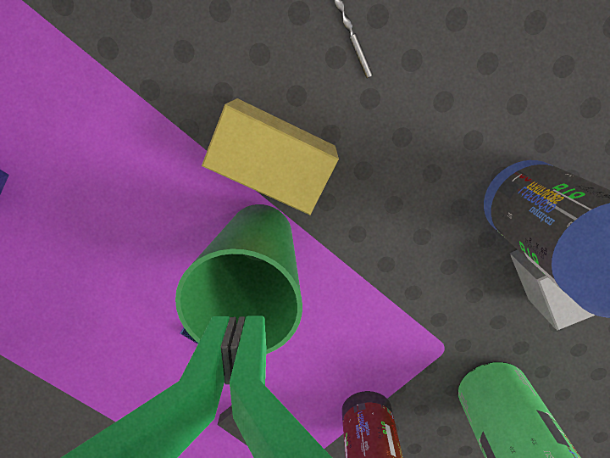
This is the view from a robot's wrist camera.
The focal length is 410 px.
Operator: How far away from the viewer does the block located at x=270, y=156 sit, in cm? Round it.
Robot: 27 centimetres
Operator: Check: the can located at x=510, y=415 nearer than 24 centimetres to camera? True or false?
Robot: false
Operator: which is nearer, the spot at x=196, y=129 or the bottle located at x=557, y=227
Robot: the bottle located at x=557, y=227
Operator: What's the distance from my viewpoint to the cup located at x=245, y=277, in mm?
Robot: 327 millimetres
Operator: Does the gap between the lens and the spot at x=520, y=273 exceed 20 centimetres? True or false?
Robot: true
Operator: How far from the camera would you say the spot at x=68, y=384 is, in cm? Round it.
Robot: 41 centimetres
